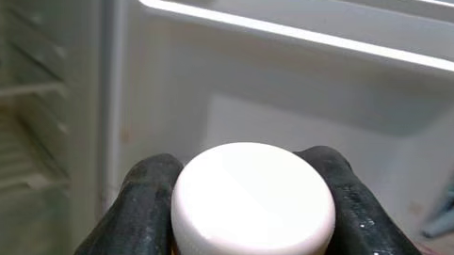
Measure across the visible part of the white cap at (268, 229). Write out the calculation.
Real size ≈ 2.7 cm
Edges: (173, 229), (332, 229)
Size in the image = 332 − 173 = 159 px
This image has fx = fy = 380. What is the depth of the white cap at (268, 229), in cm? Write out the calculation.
Depth = focal length × real size / size in the image = 380 × 2.7 / 159 = 6.5 cm
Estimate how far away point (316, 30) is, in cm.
34.2
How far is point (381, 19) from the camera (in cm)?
32.2
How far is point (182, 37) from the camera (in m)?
0.415
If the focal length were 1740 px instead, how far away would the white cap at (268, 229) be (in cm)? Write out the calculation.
Depth = focal length × real size / size in the image = 1740 × 2.7 / 159 = 29.5 cm
